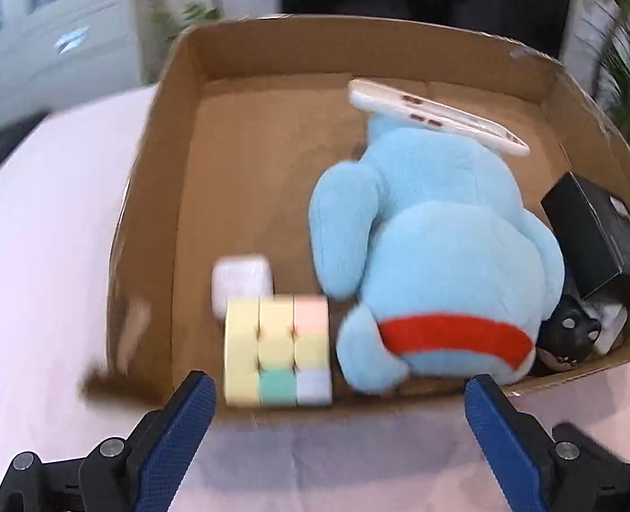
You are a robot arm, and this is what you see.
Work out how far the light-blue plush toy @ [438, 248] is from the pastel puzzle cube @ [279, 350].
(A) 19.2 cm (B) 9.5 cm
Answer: (B)
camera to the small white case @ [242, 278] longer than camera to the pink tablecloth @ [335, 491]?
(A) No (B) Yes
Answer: (B)
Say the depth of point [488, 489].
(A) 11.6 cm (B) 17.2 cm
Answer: (B)
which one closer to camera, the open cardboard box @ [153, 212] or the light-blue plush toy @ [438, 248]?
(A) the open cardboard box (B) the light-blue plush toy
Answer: (B)
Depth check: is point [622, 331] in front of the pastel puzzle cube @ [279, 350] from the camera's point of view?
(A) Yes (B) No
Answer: (B)
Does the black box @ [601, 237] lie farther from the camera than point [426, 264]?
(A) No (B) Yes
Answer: (B)
